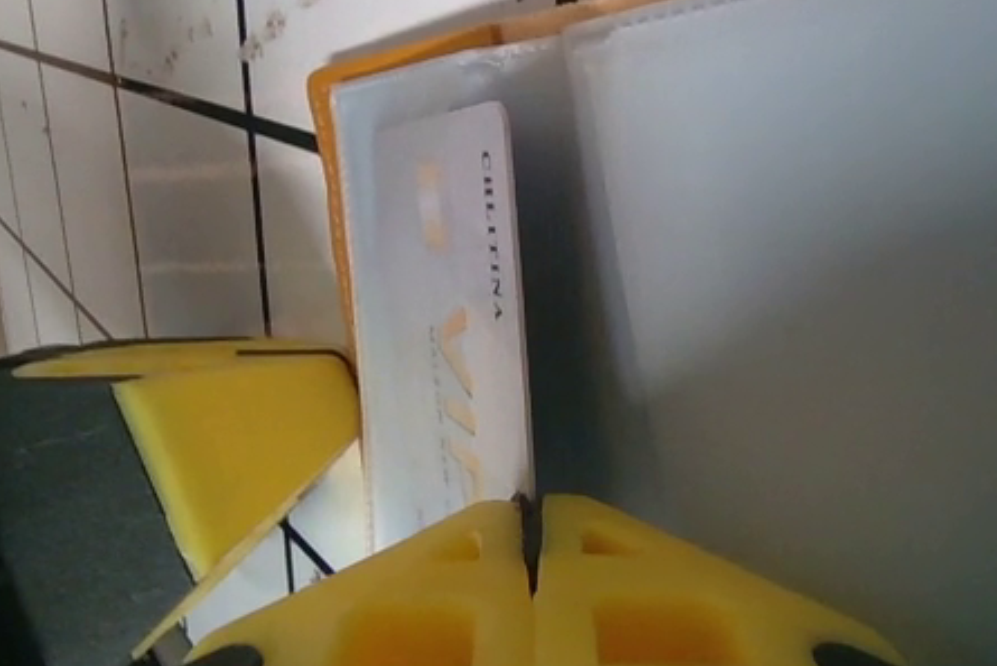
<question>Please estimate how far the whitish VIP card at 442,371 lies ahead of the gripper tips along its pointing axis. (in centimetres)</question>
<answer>The whitish VIP card at 442,371: 3.0 cm.</answer>
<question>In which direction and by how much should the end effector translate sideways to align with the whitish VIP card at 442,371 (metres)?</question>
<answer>Around 0.012 m to the left.</answer>
